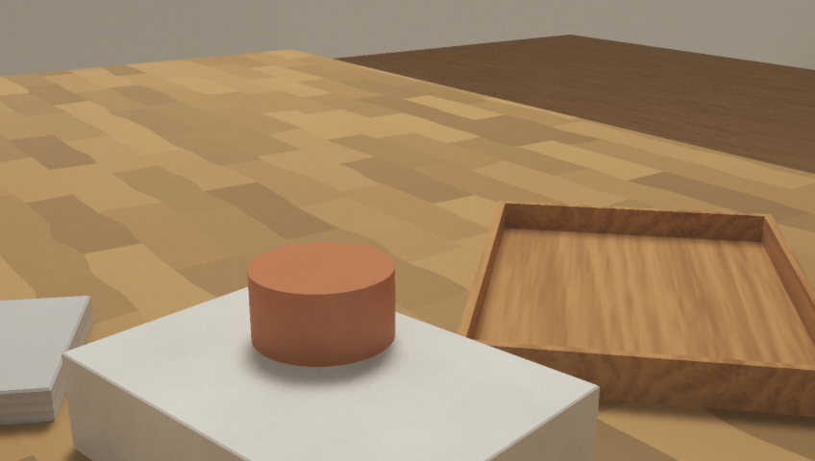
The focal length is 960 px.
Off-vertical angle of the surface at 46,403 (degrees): 0
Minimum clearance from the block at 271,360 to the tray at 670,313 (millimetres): 20
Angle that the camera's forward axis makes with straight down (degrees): 71
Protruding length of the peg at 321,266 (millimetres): 23
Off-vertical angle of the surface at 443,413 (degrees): 90
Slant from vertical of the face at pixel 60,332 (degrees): 90
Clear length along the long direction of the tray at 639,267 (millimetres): 162
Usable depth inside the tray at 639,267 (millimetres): 13
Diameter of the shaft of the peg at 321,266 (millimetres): 45
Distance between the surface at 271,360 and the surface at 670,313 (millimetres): 178
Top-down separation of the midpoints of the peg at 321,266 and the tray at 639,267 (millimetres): 156
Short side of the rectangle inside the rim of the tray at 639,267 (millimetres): 124
